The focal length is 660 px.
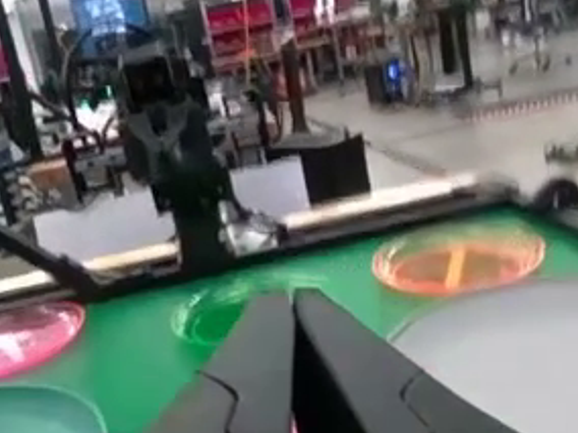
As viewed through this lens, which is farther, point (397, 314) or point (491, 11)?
point (491, 11)

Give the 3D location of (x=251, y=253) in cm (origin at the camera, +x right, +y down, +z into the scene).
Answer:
(-4.4, 4.1, 74.6)

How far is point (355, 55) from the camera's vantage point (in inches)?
194.32

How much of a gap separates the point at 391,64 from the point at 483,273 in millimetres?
4584

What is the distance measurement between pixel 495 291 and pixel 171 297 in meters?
0.327

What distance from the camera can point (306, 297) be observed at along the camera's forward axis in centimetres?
10.4

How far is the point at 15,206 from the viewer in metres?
2.017

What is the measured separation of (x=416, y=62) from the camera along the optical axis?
5.032 m

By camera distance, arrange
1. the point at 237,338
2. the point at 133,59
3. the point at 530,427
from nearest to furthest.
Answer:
1. the point at 237,338
2. the point at 530,427
3. the point at 133,59

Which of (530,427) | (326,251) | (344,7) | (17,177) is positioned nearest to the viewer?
(530,427)

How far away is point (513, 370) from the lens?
1.482ft

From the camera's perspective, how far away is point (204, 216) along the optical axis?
0.744 metres

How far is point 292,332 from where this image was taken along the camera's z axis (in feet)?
0.292

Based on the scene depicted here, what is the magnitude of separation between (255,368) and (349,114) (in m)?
5.125

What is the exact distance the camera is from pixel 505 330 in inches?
19.76

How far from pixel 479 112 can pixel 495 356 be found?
4825 millimetres

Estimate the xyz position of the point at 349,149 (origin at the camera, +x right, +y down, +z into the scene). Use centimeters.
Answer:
(23.0, -26.5, 267.1)

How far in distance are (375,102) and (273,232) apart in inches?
174.10

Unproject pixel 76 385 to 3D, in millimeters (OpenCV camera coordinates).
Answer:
(-180, 143, 545)

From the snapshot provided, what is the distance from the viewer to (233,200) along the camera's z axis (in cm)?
79.1

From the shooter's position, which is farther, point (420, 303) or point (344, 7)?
point (344, 7)

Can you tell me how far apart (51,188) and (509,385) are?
181.8 cm

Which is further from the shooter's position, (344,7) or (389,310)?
(344,7)
